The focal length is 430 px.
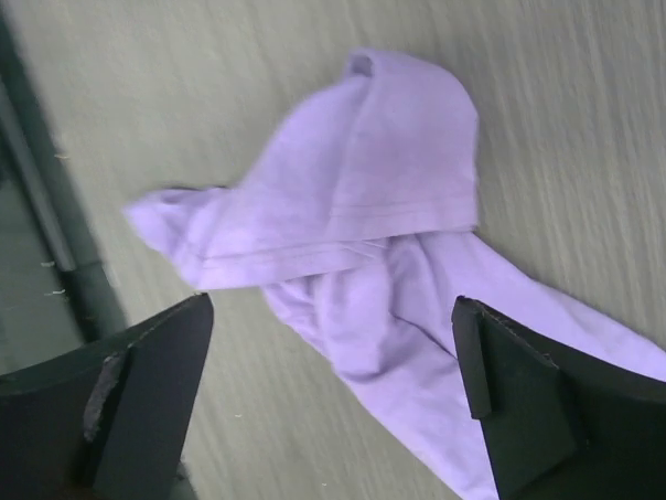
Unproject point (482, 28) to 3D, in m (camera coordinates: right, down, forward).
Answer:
(0.100, -0.148, 0.285)

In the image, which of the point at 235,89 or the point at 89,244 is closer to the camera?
the point at 235,89

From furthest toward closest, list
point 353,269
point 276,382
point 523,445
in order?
point 276,382
point 353,269
point 523,445

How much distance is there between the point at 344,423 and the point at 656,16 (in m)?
0.36

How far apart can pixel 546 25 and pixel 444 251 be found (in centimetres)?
16.5

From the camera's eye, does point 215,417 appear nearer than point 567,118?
No

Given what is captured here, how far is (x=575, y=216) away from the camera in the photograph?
30.6 cm

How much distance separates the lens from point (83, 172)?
31.5 cm

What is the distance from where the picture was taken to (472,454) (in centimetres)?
30.8

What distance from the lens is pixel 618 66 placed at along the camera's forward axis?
0.938ft

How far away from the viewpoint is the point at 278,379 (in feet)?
1.12

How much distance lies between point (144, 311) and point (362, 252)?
179mm

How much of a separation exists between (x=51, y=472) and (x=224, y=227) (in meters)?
0.21

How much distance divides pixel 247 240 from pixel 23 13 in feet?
0.73

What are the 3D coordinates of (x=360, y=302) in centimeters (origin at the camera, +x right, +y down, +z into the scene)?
(1.8, 3.6, 29.1)

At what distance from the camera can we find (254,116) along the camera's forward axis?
302 mm

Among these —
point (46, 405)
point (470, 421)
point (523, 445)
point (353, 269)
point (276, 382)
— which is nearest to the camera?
point (46, 405)

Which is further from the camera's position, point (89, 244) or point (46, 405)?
point (89, 244)

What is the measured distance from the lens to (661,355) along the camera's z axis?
0.31 m

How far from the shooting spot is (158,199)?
311mm

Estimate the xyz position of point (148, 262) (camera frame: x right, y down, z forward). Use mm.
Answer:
(-139, 9, 326)

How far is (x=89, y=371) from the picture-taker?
80 mm
